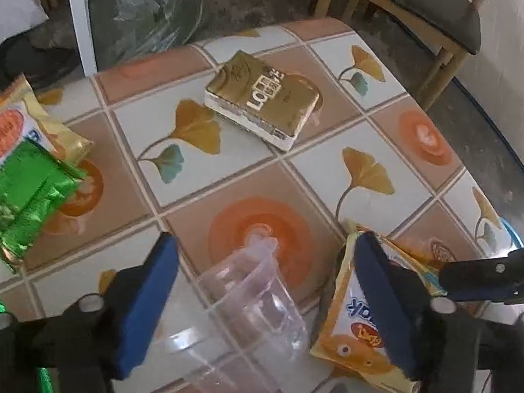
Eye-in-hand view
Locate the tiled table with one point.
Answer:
(252, 141)
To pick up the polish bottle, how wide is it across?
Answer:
not in frame
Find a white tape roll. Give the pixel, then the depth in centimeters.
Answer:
not in this picture
